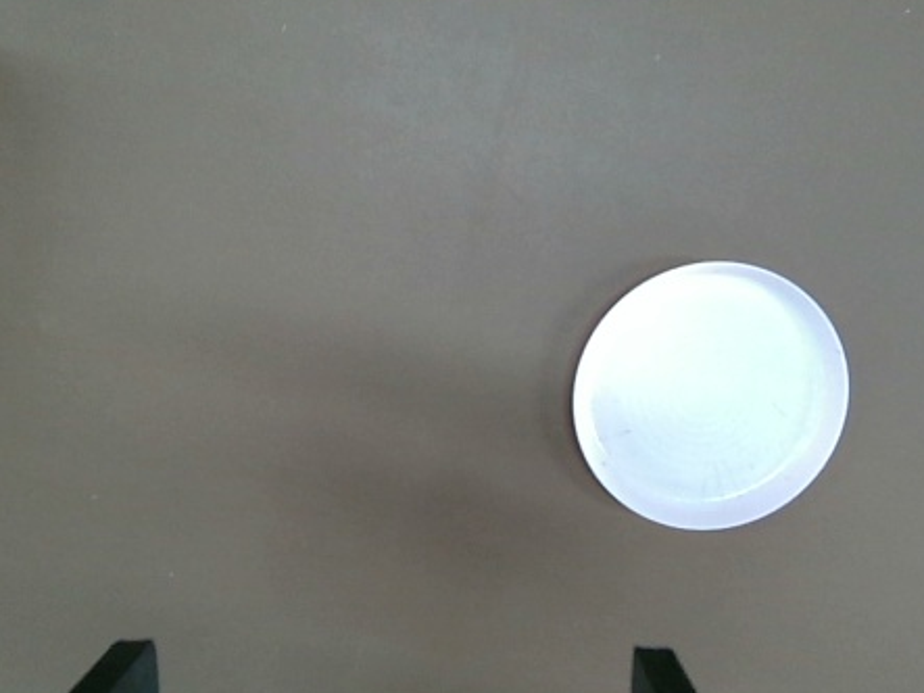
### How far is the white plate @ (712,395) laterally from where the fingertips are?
The left-right offset of the white plate @ (712,395) with respect to the end effector is 19.1 centimeters right.

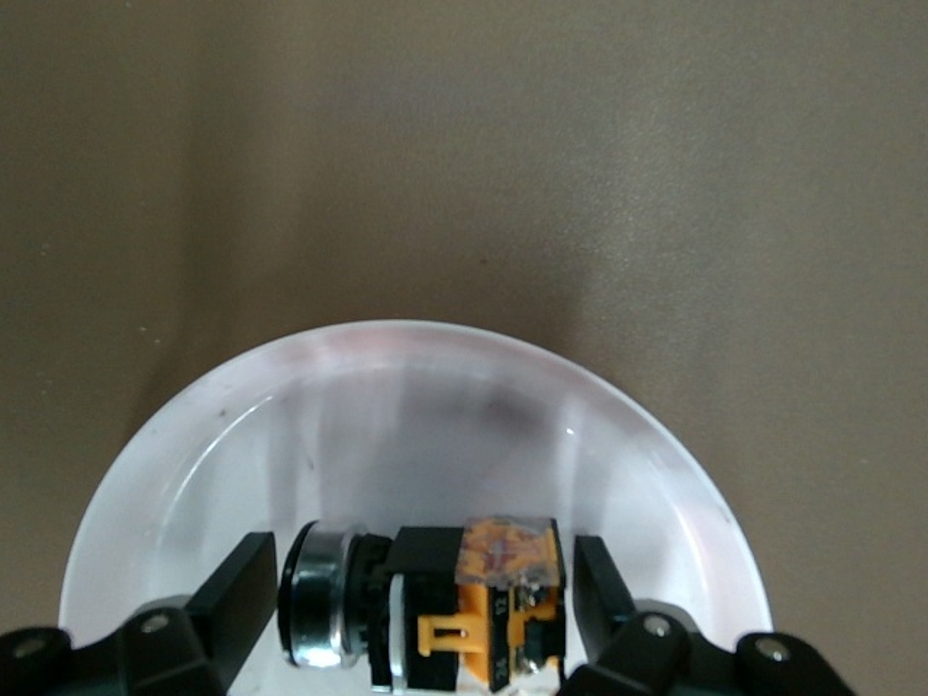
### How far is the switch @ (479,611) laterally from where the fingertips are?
The left-right offset of the switch @ (479,611) with respect to the end effector is 1.3 centimeters right.

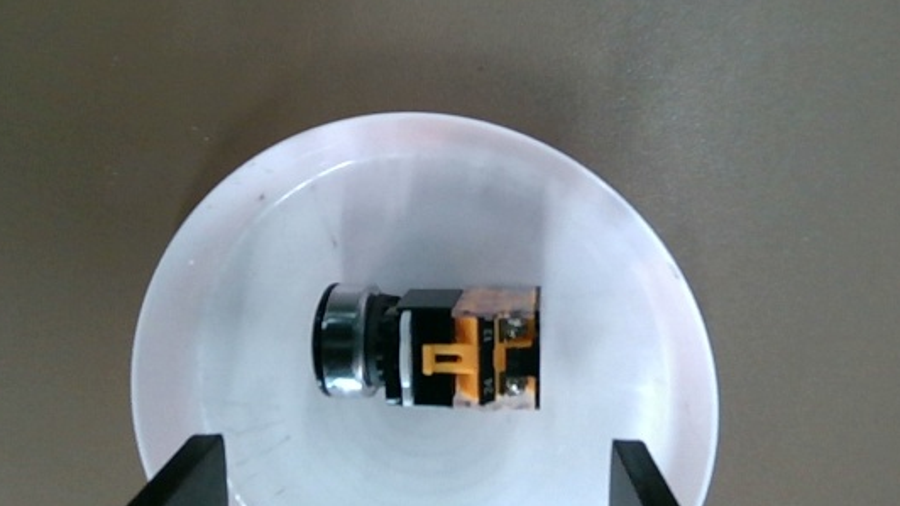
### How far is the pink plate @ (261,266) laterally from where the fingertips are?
The left-right offset of the pink plate @ (261,266) with respect to the end effector is 5.7 centimeters left.

